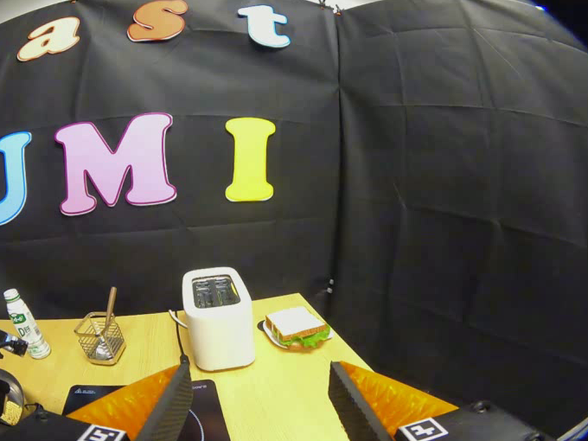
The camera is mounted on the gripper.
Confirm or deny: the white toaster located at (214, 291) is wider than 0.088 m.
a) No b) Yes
b

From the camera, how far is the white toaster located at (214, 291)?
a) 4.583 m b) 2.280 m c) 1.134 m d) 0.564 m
d

